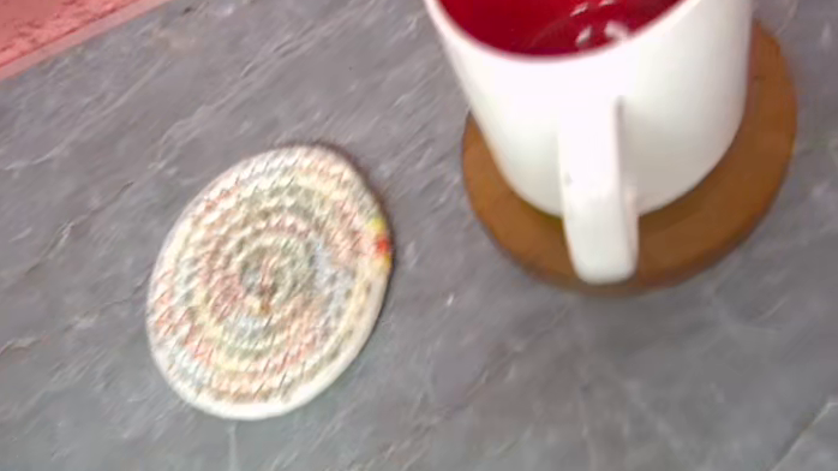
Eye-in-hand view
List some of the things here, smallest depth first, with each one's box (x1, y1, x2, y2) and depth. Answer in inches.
1. brown wooden coaster: [462, 24, 797, 294]; 10.0 in
2. round woven coaster: [146, 145, 391, 419]; 12.3 in

